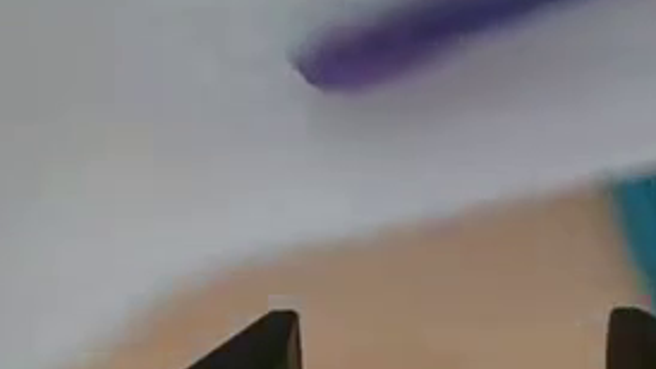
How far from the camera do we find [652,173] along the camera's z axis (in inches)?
6.82

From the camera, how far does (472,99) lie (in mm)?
171

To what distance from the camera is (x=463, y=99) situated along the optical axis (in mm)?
171

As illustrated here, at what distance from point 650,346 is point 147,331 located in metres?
0.139

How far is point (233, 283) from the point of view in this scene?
19.2 centimetres

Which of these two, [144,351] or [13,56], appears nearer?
[13,56]

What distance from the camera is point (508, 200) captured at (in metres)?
0.179

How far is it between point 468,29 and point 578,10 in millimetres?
23

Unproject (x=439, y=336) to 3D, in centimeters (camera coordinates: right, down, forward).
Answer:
(2.8, 3.8, 19.3)

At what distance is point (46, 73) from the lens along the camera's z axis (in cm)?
17.4

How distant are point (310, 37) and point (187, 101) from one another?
0.102ft

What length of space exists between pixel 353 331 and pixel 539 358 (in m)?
0.048

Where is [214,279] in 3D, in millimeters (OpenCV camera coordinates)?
(-27, 23, 192)

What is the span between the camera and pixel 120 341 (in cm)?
20.1

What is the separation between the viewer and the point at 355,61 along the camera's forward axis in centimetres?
16.8

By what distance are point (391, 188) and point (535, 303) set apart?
47 millimetres

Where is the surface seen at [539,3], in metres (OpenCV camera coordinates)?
(0.044, -0.037, 0.159)

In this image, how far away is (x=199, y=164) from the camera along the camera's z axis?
0.180m

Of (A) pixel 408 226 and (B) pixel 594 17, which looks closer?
(B) pixel 594 17

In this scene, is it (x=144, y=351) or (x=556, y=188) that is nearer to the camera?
(x=556, y=188)
